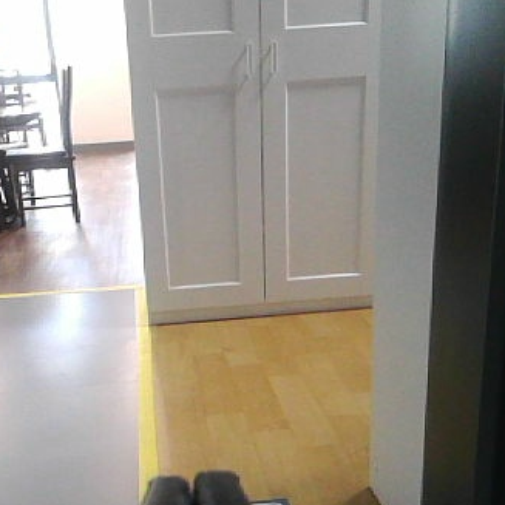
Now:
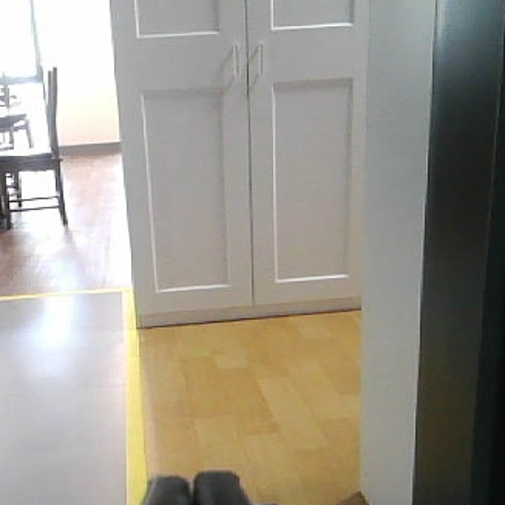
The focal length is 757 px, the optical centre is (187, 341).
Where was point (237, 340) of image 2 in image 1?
[248, 338]
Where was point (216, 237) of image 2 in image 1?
[229, 235]
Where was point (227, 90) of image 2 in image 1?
[240, 89]
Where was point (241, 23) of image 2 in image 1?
[254, 22]
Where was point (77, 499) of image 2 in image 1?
[90, 493]
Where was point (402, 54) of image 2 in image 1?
[414, 54]
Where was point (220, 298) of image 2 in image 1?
[231, 296]
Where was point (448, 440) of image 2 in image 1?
[457, 436]
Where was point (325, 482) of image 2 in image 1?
[335, 479]
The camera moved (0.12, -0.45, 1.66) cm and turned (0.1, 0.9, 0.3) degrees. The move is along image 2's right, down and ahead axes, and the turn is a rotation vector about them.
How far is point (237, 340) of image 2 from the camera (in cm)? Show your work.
Match in image 1: (248, 338)
Lens distortion: small
With the camera's turn undone = (248, 338) rotated by (-0.1, -0.9, -0.3) degrees = (236, 339)
Parallax in x = 236 - 237 = -1 px, too small to triangulate
Depth by eye ≈ 253.0 cm
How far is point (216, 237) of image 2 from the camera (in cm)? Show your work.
Match in image 1: (229, 235)
Lens distortion: small
With the camera's turn undone = (229, 235) rotated by (-0.1, -0.9, -0.3) degrees = (217, 236)
Parallax in x = 217 - 216 = 1 px, too small to triangulate
Depth by eye ≈ 261.1 cm
